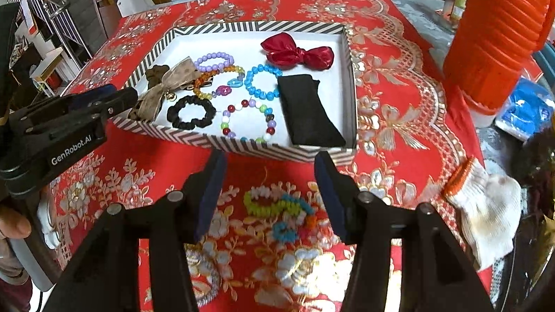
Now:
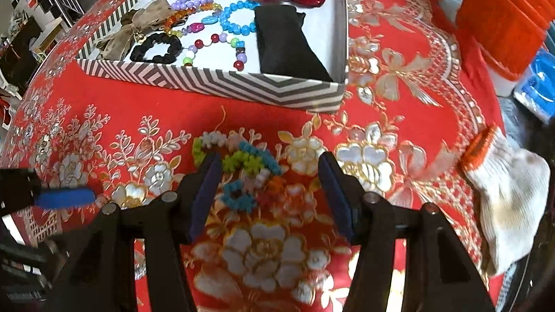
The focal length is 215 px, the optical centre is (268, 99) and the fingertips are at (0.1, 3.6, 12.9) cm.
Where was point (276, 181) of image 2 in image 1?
[311, 219]
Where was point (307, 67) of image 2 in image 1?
[328, 135]
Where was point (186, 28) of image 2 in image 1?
[215, 91]
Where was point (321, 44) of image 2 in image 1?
[333, 107]
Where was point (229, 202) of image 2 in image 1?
[278, 237]
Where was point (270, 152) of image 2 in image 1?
[304, 198]
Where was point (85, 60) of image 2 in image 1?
[121, 118]
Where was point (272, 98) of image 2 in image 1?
[302, 159]
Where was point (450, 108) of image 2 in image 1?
[435, 149]
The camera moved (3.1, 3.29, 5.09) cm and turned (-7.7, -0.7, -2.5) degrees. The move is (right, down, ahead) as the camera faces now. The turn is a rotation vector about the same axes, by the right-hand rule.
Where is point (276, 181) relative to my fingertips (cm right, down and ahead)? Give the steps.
In image 1: (311, 219)
Lens distortion: too large to triangulate
Depth by eye ≈ 12.6 cm
Right of the camera ≈ 0.5 cm
Down from the camera ≈ 5.0 cm
Offset = (right, down, depth) - fingertips = (0.5, 5.0, 12.6) - (0.1, 3.6, 12.9) = (0.4, 1.4, -0.3) cm
Between the fingers? maybe
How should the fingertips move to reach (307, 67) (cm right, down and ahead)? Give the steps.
In image 1: (328, 135)
Lens distortion: too large to triangulate
Depth by eye ≈ 14.9 cm
Right of the camera = (x - centre x) × depth / focal length = (307 - 268) × 14.9 / 215 = 2.7 cm
Down from the camera = (y - centre y) × depth / focal length = (67 - 99) × 14.9 / 215 = -2.2 cm
Offset = (right, down, depth) - fingertips = (2.7, -2.2, 14.9) - (0.1, 3.6, 12.9) = (2.6, -5.8, 2.0) cm
Between the fingers? no
